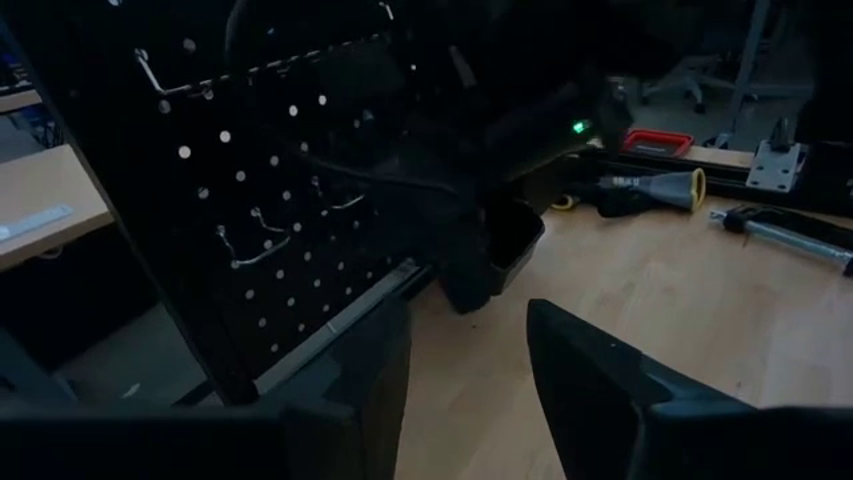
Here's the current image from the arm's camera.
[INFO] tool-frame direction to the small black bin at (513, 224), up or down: down
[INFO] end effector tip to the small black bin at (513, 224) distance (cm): 34.8
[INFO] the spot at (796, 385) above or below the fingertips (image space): below
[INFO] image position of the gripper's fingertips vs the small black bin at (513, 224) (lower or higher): lower
